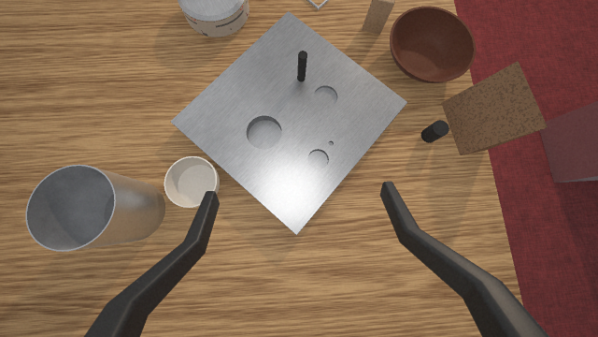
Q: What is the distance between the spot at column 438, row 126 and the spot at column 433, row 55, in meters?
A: 0.114
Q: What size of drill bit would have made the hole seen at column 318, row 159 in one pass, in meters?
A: 0.024
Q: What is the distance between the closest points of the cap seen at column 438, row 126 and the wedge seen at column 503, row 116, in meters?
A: 0.021
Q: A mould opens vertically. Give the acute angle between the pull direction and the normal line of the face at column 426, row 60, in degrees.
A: 0
